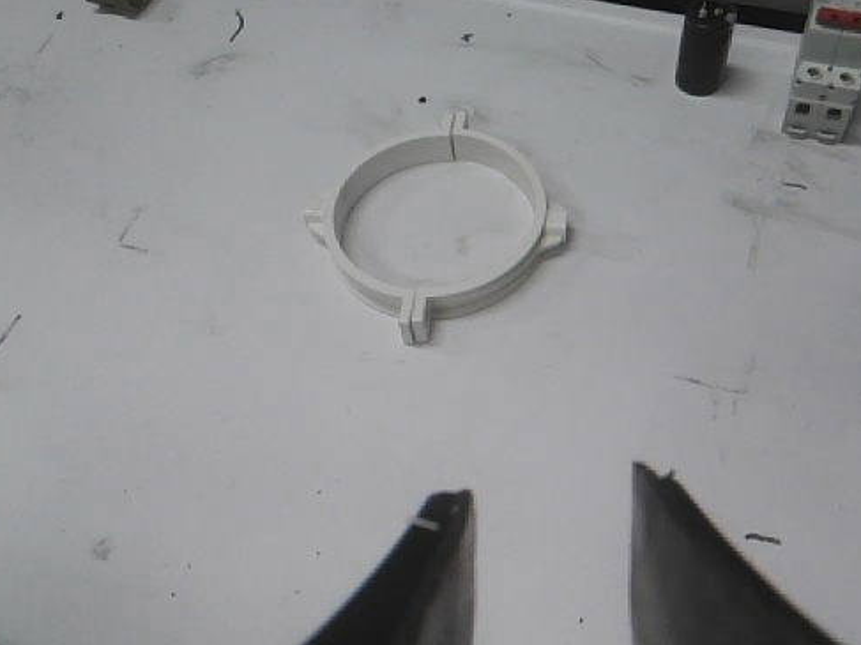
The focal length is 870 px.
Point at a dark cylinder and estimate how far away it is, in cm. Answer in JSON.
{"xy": [709, 20], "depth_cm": 50.9}
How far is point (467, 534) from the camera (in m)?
0.103
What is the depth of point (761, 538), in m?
0.387
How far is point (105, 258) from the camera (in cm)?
48.8
